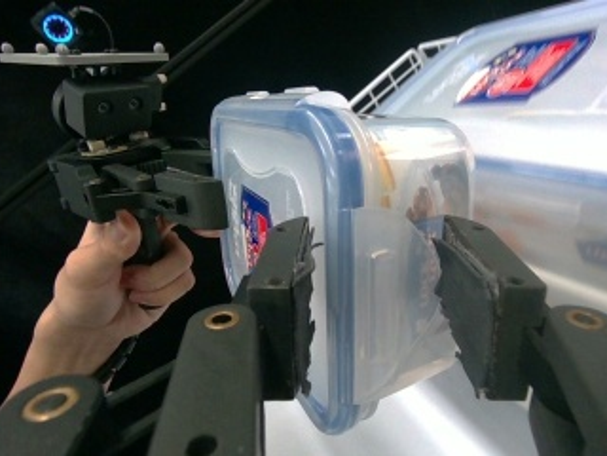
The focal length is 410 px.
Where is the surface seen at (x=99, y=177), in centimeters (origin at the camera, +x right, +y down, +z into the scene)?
(-10.8, -2.7, 22.9)

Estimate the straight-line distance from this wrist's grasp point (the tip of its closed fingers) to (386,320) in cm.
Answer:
1.7

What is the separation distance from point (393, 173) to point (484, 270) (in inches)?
1.41

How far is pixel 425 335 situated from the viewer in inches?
4.94

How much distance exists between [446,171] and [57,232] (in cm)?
118.6

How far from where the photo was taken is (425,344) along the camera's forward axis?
12.7 centimetres

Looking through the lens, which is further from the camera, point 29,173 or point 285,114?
point 29,173

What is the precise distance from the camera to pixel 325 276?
10.6cm

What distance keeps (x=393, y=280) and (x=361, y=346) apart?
2.1 centimetres

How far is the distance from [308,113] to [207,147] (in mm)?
174

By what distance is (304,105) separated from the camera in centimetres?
12.0

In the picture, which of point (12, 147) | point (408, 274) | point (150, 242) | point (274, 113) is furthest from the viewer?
point (12, 147)

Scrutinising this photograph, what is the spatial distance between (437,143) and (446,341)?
0.210ft

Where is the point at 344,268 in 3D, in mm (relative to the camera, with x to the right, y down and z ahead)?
(10, 10, 100)

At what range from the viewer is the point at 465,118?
6.93 inches

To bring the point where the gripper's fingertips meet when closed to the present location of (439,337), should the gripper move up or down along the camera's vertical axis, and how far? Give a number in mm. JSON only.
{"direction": "down", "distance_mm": 27}

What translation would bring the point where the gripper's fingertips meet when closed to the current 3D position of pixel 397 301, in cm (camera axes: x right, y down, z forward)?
(0.7, 1.2, 0.1)

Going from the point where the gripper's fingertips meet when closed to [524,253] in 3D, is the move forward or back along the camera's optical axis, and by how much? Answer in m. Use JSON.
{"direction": "forward", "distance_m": 0.057}

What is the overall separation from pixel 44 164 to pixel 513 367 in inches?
46.12

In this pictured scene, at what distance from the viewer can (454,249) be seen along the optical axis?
9.3cm

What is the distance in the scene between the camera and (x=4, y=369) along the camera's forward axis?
1.15m

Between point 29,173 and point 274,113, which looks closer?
point 274,113

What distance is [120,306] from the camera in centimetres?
28.2

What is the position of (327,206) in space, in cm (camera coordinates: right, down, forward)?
(0.6, -0.5, 9.8)

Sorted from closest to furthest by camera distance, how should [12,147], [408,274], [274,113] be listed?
[408,274] → [274,113] → [12,147]

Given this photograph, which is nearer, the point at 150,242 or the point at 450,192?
the point at 450,192

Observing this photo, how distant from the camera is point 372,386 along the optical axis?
11.9 centimetres
